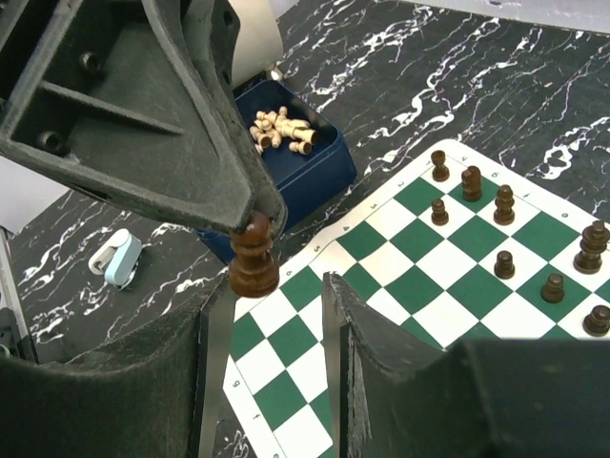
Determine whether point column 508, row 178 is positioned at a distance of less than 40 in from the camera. Yes.
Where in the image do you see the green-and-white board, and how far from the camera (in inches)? column 426, row 277, 14.2 in
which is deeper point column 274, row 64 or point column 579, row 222 point column 274, row 64
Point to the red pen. Can't see any red pen.
